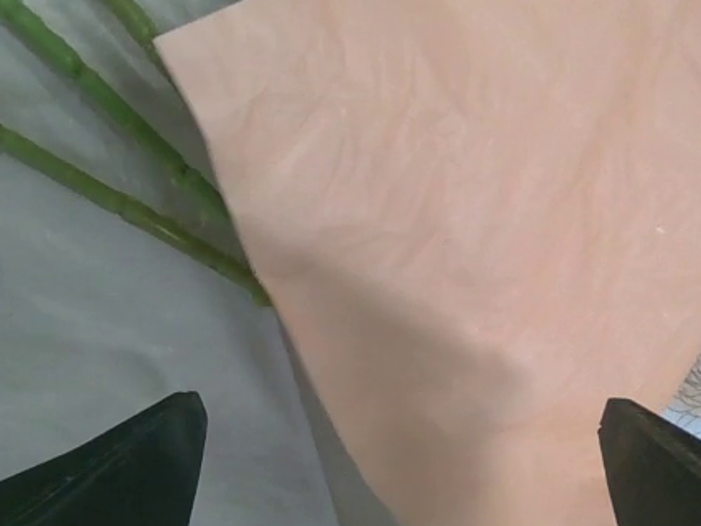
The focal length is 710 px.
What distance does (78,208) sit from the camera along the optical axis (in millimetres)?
163

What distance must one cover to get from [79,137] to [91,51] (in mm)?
18

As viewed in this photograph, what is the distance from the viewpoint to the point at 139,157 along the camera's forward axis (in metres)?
0.164

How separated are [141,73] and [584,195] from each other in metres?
0.112

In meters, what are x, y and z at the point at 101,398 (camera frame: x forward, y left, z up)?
(0.172, 0.059, -0.032)

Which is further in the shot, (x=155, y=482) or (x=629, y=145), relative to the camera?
(x=629, y=145)

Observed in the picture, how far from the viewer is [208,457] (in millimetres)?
181

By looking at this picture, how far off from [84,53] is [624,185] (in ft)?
0.442

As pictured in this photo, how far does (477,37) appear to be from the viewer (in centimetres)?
17.1

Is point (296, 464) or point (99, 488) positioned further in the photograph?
point (296, 464)

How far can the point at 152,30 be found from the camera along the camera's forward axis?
160mm

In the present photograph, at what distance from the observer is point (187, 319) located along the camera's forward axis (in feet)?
0.569

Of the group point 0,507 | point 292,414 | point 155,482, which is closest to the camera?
point 0,507

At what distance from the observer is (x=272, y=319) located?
7.03 inches

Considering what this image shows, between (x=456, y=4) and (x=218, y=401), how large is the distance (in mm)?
112

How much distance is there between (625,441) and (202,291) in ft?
0.334

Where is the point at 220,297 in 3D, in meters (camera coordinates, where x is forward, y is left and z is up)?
(0.174, 0.031, -0.009)

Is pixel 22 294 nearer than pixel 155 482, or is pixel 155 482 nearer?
pixel 155 482

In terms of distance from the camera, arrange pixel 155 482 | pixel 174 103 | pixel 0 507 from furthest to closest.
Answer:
pixel 174 103
pixel 155 482
pixel 0 507

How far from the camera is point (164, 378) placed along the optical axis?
0.175m

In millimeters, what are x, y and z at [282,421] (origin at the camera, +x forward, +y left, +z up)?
(184, 17, -41)

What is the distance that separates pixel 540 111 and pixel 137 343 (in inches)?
4.48

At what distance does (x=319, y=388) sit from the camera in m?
0.178
